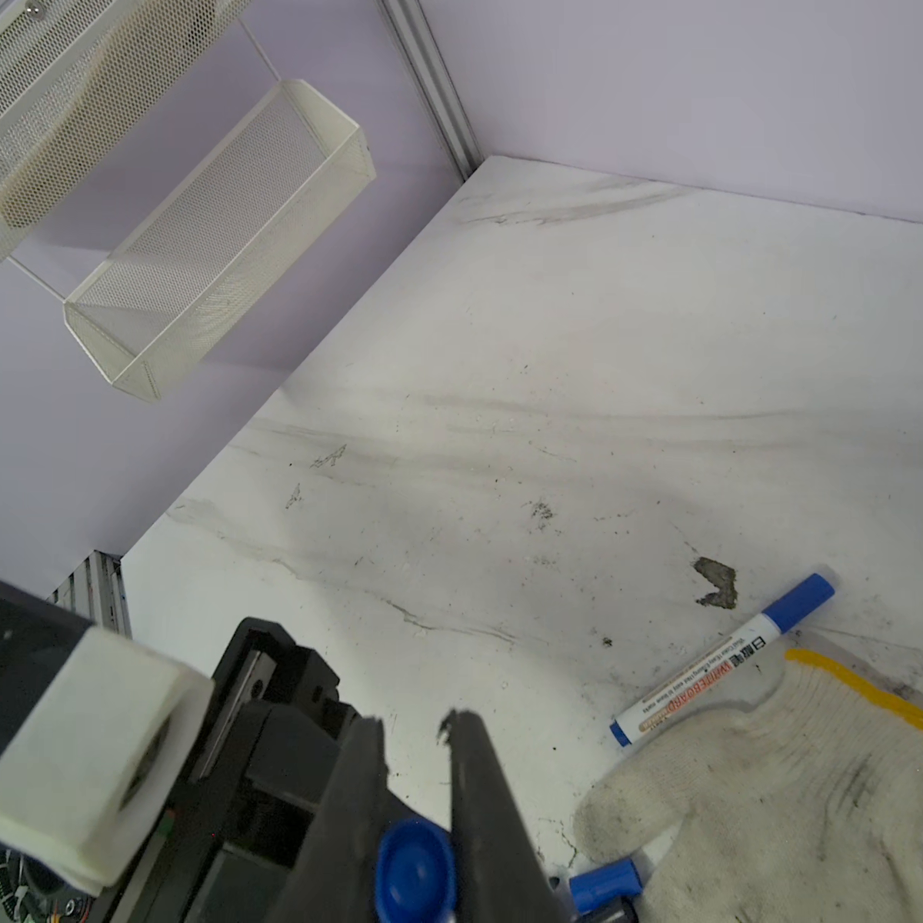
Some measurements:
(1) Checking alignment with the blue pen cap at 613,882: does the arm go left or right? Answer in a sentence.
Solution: I'd say right.
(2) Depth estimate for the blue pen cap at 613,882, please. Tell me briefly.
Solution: Depth: 25.9 centimetres.
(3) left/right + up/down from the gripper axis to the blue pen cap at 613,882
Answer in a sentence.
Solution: Shift 10.3 centimetres right and 21.2 centimetres down.
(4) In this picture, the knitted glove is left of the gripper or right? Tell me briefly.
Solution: The knitted glove? right.
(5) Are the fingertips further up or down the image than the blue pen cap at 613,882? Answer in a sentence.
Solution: The fingertips are further up in the image.
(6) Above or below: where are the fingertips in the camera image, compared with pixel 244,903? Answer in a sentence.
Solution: The fingertips appear above pixel 244,903 in the camera image.
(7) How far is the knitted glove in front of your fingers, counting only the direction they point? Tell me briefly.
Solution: Approx. 8.4 centimetres.
